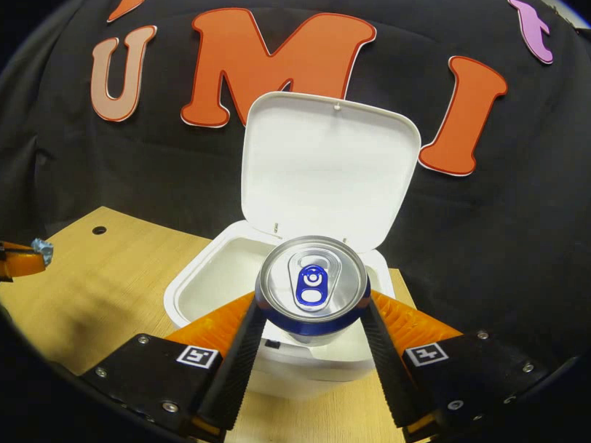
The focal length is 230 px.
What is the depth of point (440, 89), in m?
0.35
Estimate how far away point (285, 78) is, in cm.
37.1
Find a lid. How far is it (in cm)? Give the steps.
Position in the image: (331, 149)
Edges: (243, 156), (408, 186)
Span in the image = √((408 - 243)² + (186 - 156)²) = 168 px
Real span ≈ 18.9 cm
Distance = focal length · real span / span in the image = 230 · 18.9 / 168 = 25.9 cm
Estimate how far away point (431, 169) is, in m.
0.45
